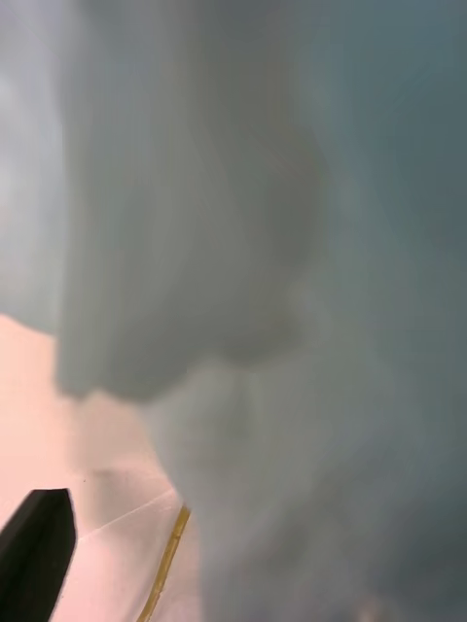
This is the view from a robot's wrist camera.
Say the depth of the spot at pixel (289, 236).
Looks like 107 millimetres.

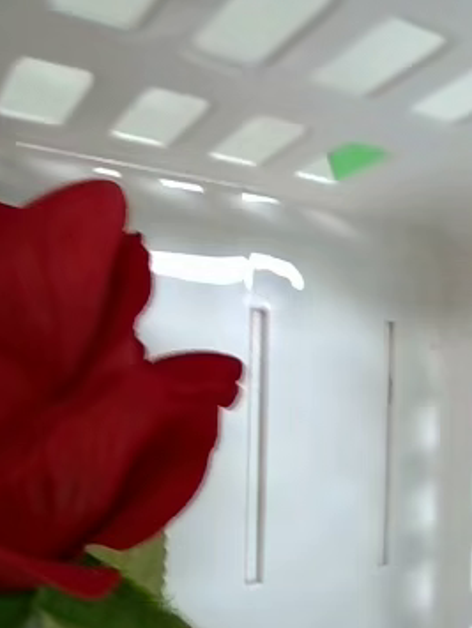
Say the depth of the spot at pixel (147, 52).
Looks like 128 millimetres.

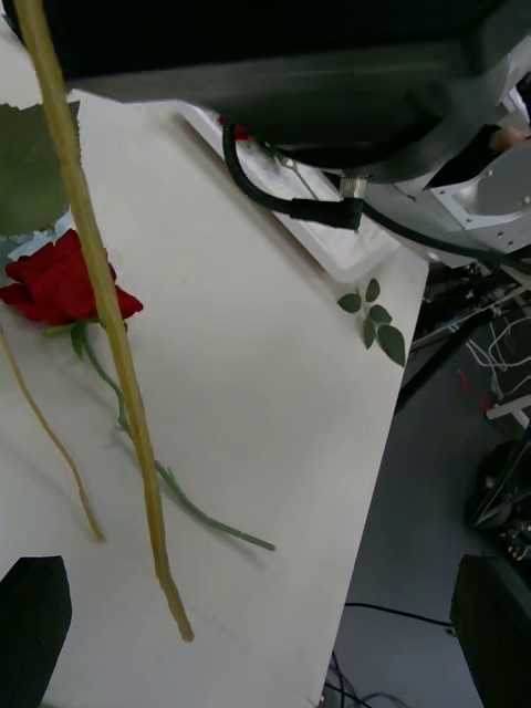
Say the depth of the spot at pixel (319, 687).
Looks like 351 millimetres.

